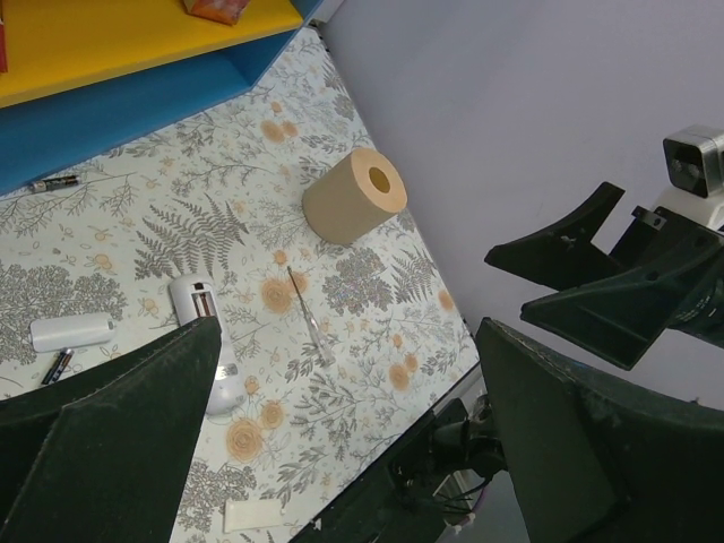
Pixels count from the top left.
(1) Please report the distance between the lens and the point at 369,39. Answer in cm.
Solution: 86 cm
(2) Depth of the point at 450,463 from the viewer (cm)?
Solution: 58 cm
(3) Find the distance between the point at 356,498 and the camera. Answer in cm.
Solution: 51 cm
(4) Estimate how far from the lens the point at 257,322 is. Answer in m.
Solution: 0.51 m
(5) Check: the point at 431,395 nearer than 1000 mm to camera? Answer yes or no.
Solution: yes
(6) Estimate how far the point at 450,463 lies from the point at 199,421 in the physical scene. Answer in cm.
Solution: 52 cm
